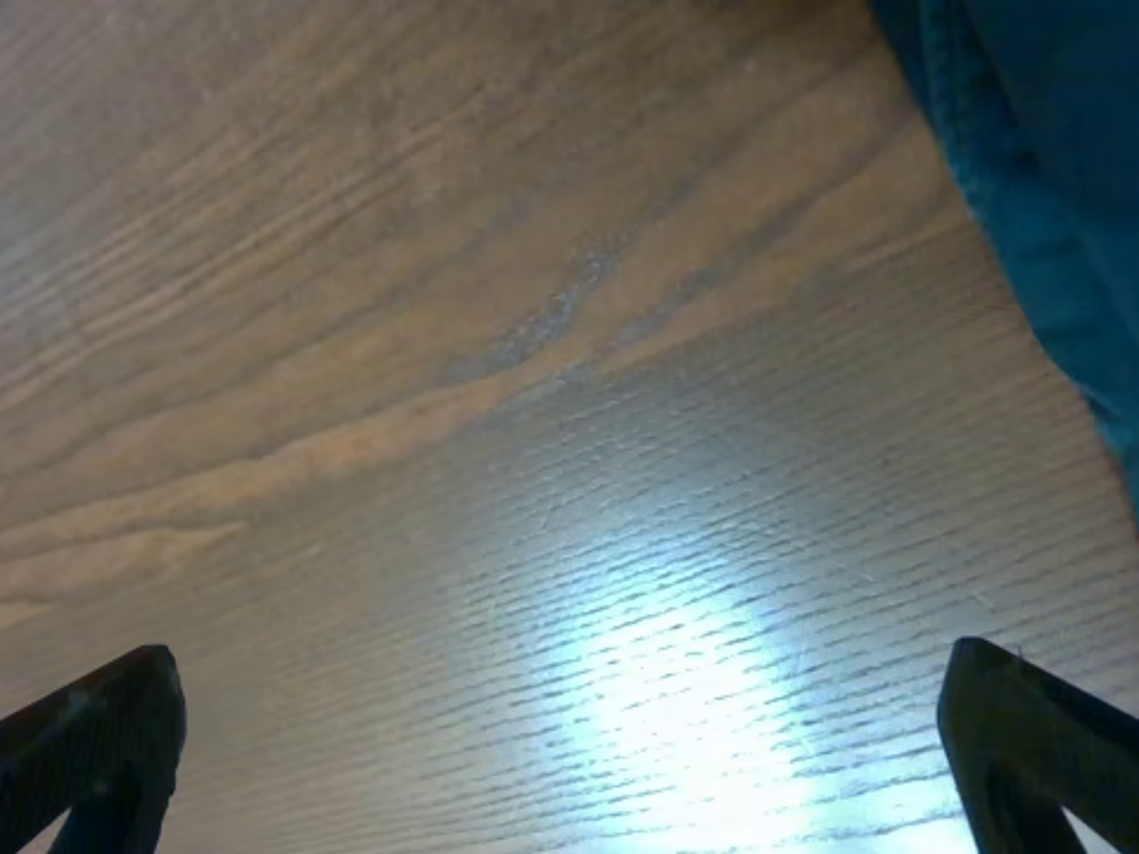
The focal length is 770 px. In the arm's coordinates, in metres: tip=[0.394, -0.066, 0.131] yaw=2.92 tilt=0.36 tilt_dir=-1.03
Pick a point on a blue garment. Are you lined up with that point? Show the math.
Blue garment: pixel (1123, 110)
Going straight down, the gripper lands at: (677, 464)
Error right in the picture ≈ 0.099 m
Error up in the picture ≈ 0.091 m
Picture right, in the arm's axes = (cos(yaw), sin(yaw)) = (cos(2.92), sin(2.92)) = (-0.976, 0.220)
Picture up, in the arm's axes = (-sin(yaw), cos(yaw)) = (-0.220, -0.976)
Move = error right · picture right + error up · picture up = 0.099 · (-0.976, 0.220) + 0.091 · (-0.220, -0.976) = (-0.117, -0.067) m
Target = tip + move = (0.394, -0.066) + (-0.117, -0.067) = (0.277, -0.133) m
Length of the move = √((-0.117)² + (-0.067)²) = 0.135 m
Lined up (within 0.02 m)? 0.135 ≥ 0.02, so no
